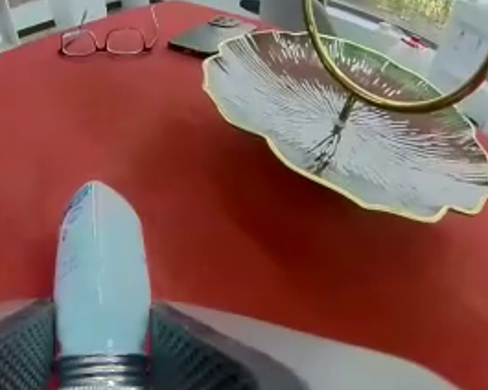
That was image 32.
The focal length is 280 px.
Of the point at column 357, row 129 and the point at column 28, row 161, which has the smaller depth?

The point at column 28, row 161

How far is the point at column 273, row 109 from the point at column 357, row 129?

75 millimeters

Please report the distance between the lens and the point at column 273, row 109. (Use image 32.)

246 millimeters

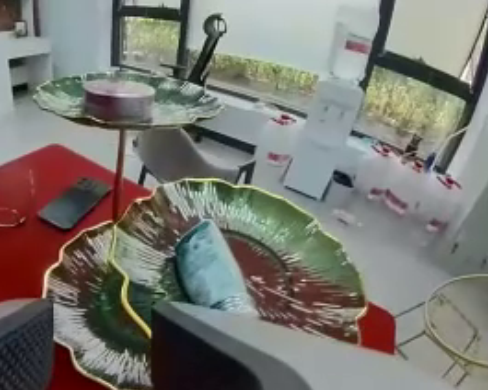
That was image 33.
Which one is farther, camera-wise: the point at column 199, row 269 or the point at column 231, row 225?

The point at column 231, row 225

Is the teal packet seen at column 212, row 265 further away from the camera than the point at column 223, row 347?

Yes

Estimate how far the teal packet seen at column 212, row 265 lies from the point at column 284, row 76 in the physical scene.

2807 millimeters

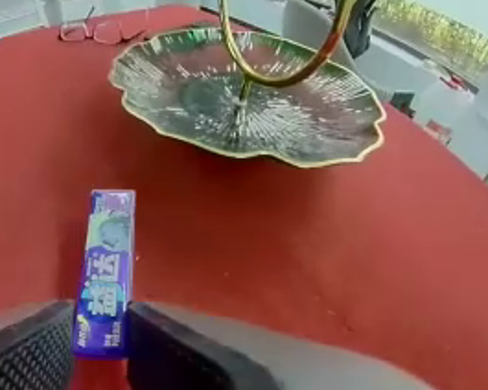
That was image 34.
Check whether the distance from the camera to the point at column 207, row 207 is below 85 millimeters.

No

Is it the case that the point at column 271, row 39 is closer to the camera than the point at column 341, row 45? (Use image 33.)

No

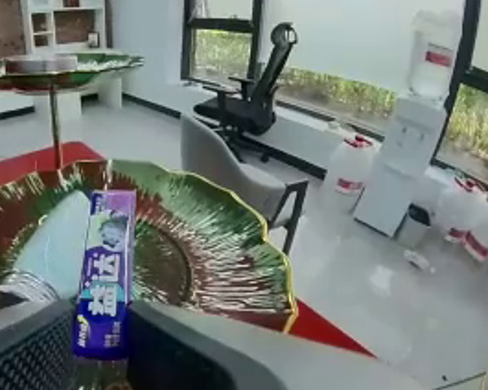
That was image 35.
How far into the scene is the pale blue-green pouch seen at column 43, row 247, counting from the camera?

111 millimeters

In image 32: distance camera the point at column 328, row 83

290 millimeters

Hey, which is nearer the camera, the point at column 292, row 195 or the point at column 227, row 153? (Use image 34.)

The point at column 227, row 153

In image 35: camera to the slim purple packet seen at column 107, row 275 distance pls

101 millimeters

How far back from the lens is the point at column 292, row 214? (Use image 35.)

1129 millimeters

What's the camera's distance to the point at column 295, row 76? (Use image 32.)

288 millimeters

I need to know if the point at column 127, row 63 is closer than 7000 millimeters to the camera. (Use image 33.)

Yes

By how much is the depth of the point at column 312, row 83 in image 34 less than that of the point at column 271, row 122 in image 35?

1964 millimeters

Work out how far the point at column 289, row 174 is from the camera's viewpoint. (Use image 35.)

2588 millimeters

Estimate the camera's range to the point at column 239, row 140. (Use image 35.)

2779 millimeters

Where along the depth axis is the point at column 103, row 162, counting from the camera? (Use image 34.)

204 millimeters

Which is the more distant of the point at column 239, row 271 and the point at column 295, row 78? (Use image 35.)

The point at column 295, row 78

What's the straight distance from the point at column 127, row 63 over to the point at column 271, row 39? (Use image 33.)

1726 millimeters

